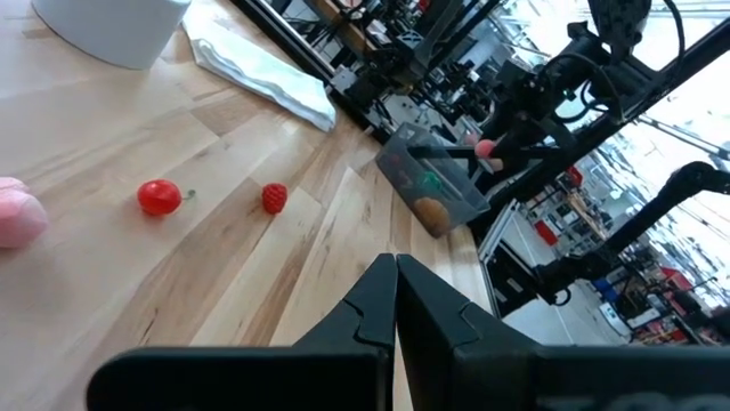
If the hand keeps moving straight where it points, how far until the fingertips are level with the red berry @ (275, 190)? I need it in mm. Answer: ~227 millimeters.
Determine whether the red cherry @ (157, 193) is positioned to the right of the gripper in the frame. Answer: No.
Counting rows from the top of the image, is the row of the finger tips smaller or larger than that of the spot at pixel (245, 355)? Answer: Smaller.
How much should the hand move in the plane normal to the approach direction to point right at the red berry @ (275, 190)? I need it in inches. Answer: Left by 3.7 inches and down by 1.7 inches.
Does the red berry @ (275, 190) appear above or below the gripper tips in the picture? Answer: Above.
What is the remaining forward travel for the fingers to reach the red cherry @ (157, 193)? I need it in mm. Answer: ~131 millimeters.
